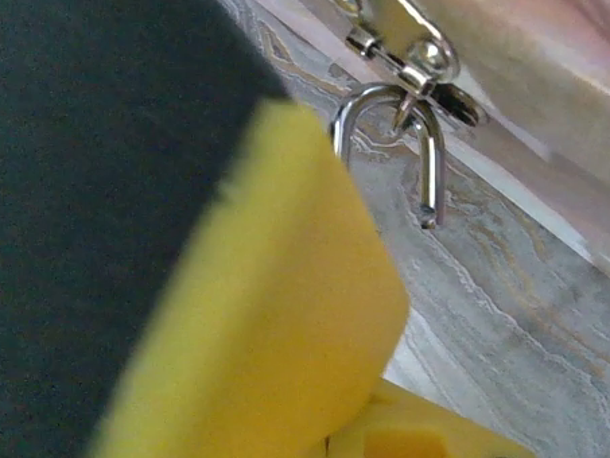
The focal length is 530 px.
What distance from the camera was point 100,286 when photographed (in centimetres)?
3.1

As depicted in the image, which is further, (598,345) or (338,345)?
(598,345)

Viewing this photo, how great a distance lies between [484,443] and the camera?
68 millimetres

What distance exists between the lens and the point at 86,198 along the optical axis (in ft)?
0.100

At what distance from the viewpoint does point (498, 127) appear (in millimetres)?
88

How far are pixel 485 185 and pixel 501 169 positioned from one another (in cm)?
2.4

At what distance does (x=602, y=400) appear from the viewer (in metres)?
0.113

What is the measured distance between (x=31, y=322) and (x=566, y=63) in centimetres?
5.3

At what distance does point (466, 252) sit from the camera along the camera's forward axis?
13.1 cm

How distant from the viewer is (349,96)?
11.1 centimetres

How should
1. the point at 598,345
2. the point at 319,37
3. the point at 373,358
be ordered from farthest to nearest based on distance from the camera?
the point at 319,37, the point at 598,345, the point at 373,358

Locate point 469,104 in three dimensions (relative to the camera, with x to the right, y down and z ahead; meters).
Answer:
(0.027, -0.020, 0.084)

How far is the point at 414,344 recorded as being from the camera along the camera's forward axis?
0.432ft

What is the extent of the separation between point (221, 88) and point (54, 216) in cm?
1.2

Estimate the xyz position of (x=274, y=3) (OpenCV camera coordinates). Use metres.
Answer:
(-0.010, -0.071, 0.161)

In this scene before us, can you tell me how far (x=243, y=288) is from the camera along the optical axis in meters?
0.034

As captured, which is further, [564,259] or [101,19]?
[564,259]

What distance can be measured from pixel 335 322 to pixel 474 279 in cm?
9.2

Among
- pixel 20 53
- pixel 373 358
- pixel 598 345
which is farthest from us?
pixel 598 345

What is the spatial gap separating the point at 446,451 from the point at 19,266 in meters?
0.057

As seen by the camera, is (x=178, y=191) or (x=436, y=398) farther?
(x=436, y=398)

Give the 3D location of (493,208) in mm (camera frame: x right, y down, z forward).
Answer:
(47, -5, 131)
